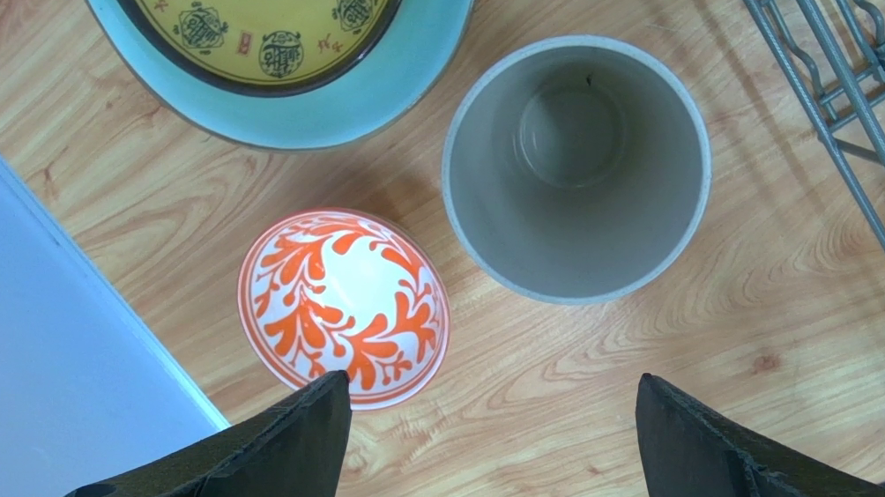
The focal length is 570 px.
[request] Sideways distance, fingertips to the red-and-white bowl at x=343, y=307, in cm? Roughly is fine. Count right as positive.
[reply] -9
[request] Sideways distance, fingertips to the yellow-and-green plate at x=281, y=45, in cm? Roughly is fine. Count right as positive.
[reply] -10
[request] Sideways distance, fingertips to the tall beige cup, in cm? Roughly is fine. Use signs: + is right.
[reply] +4
[request] What's the z-distance of the tall beige cup from the camera, in cm? Roughly is fine.
[reply] 31
